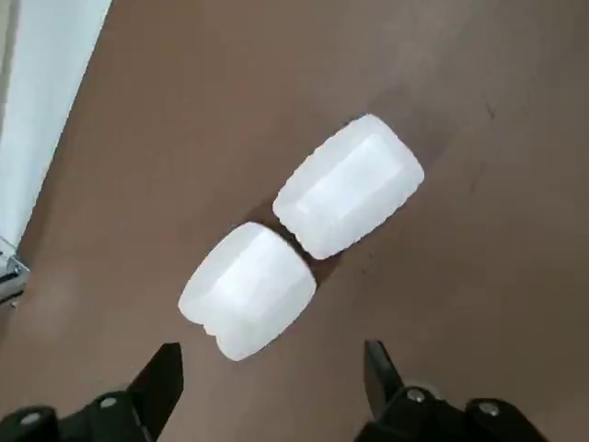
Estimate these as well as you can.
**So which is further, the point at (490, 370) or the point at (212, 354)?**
point at (212, 354)

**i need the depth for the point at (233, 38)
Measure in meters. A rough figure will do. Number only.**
0.35

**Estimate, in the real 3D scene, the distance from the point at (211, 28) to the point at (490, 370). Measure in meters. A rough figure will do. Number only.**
0.45

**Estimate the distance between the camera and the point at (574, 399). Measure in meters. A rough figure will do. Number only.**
0.35

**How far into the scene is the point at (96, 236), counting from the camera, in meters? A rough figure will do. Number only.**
0.45

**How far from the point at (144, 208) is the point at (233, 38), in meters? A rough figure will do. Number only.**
0.22

